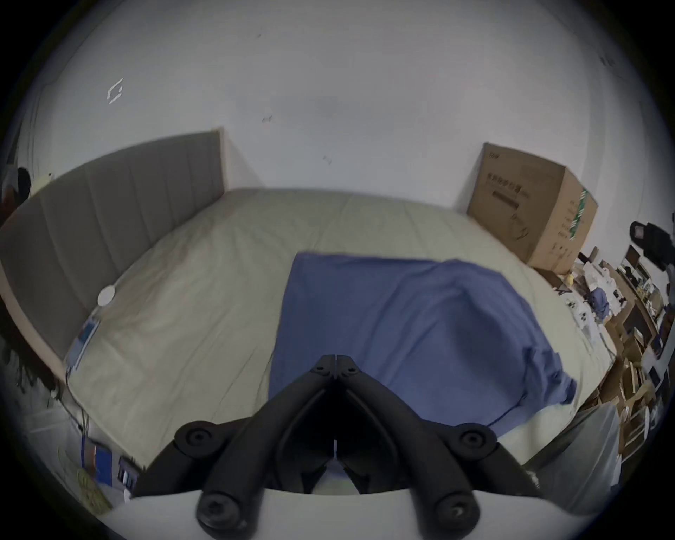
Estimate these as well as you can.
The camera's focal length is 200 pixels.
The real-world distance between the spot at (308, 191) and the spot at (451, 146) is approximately 0.861 m.
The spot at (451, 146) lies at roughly 0.878 m from the camera.
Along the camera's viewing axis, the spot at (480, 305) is 0.395 m out.
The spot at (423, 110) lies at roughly 0.767 m from the camera.
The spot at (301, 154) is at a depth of 0.939 m.
